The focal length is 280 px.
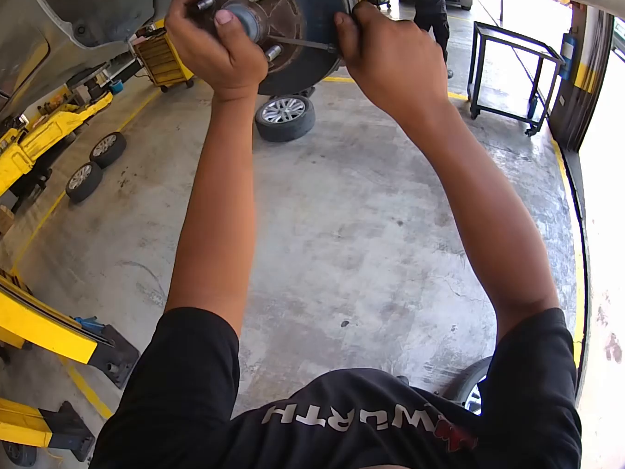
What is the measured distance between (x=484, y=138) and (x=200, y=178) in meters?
2.47

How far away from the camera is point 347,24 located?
0.691ft

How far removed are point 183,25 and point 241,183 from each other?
0.605 feet

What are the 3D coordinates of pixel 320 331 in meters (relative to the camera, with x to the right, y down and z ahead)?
(0.055, 0.534, 1.503)

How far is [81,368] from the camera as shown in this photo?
4.286ft

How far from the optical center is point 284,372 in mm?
1411

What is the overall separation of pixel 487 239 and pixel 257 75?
0.959 feet

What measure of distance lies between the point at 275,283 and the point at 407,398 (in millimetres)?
1458

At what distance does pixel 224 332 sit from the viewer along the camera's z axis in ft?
0.91

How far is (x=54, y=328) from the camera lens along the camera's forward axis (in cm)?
90.0

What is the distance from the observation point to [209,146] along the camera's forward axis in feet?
0.97

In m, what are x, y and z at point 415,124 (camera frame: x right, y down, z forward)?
(0.096, -0.097, 0.232)

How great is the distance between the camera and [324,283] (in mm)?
1671

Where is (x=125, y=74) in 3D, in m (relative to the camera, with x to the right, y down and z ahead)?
(-3.694, -3.255, 4.129)

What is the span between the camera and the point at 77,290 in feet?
5.48

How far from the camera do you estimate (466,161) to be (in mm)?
231
